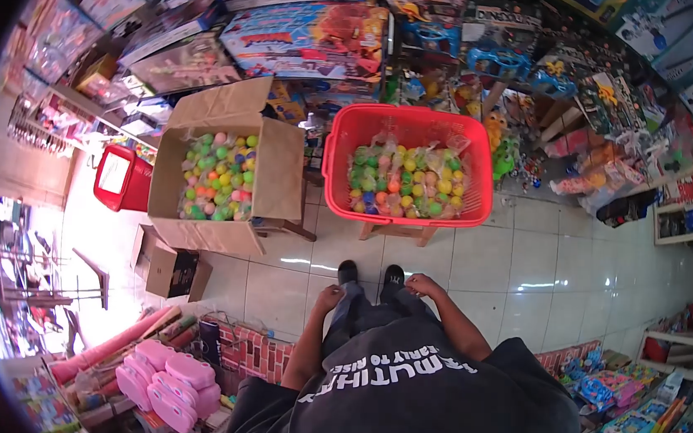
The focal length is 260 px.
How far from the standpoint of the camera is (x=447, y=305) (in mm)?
537

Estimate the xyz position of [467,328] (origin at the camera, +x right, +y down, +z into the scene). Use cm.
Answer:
(24.0, 22.9, 44.1)

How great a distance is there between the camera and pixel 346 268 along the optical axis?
1.379 m

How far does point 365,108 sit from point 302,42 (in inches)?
9.70

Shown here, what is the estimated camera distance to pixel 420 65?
38.72 inches

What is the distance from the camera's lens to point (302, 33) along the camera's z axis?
45.7 centimetres

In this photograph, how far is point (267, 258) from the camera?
1504mm

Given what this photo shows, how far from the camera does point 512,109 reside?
1.143 m

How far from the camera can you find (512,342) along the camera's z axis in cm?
29.6

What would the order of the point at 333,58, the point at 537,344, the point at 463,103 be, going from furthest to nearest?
the point at 537,344 > the point at 463,103 > the point at 333,58

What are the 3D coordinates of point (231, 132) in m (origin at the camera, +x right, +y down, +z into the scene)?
(-0.361, -0.258, 0.714)

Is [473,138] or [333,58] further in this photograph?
[473,138]

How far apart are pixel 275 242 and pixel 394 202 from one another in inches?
38.65

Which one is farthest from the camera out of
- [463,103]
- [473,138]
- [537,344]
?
[537,344]

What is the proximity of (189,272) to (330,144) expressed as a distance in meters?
1.281

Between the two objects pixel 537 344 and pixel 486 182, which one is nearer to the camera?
pixel 486 182

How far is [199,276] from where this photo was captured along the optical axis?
1418 millimetres

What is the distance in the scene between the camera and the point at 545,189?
1.274 m

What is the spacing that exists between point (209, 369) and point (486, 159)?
52.14 inches

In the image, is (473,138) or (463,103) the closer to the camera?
(473,138)

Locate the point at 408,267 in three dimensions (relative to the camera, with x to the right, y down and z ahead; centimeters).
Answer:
(34.3, 28.2, 137.6)

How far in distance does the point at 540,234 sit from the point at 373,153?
1271 mm

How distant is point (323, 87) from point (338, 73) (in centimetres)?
20.3
